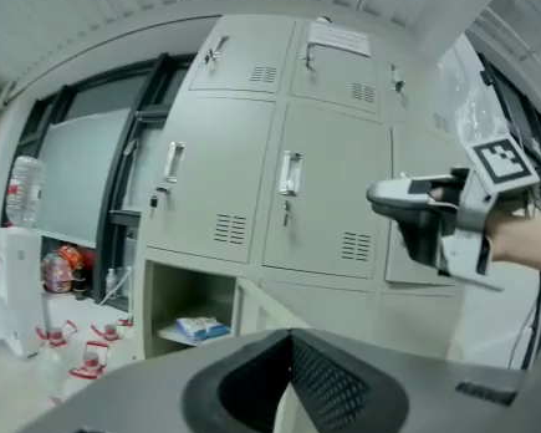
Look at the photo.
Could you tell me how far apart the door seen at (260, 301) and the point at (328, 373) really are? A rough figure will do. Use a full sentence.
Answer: In the real scene, the door seen at (260, 301) and the point at (328, 373) are separated by 207mm, point to point.
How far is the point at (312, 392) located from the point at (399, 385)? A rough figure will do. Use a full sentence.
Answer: As the crow flies, the point at (312, 392) to the point at (399, 385) is 48mm.
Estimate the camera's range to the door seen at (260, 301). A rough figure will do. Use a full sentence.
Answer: Relative to the camera, the door seen at (260, 301) sits at a depth of 259mm.
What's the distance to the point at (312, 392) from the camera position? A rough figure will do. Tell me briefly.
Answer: The scene depth at the point at (312, 392) is 69mm.
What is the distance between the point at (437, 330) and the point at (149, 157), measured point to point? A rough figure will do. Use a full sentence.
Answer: The point at (437, 330) and the point at (149, 157) sit about 1868mm from each other.
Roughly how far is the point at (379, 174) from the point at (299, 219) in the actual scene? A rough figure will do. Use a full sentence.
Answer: A string stretched from the point at (379, 174) to the point at (299, 219) would measure 242mm.
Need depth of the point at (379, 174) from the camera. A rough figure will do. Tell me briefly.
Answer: The scene depth at the point at (379, 174) is 430mm.
